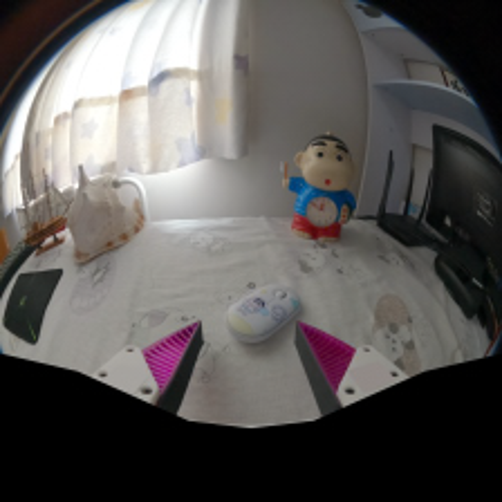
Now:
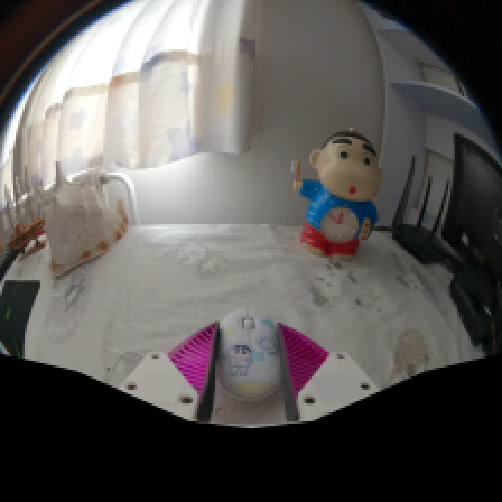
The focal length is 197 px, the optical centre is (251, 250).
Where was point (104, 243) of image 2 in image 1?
[125, 234]
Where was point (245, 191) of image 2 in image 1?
[244, 192]
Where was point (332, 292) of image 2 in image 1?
[316, 263]
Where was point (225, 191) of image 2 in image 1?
[226, 192]
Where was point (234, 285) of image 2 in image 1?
[237, 260]
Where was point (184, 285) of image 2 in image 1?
[197, 261]
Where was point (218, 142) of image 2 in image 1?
[219, 149]
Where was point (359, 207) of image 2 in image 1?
[337, 196]
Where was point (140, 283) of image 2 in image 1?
[160, 262]
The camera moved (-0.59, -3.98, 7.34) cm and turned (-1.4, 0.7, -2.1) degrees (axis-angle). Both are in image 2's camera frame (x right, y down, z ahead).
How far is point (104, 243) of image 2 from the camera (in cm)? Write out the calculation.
In image 1: (125, 234)
Lens distortion: too large to triangulate
Depth by eye ≈ 29.0 cm
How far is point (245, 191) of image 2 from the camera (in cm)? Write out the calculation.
In image 1: (244, 192)
Lens distortion: small
Without the rotation = (244, 192) rotated by (1.4, -0.7, 2.1) degrees = (244, 186)
Parallax in y = 186 - 191 = -5 px, too small to triangulate
Depth by eye ≈ 61.1 cm
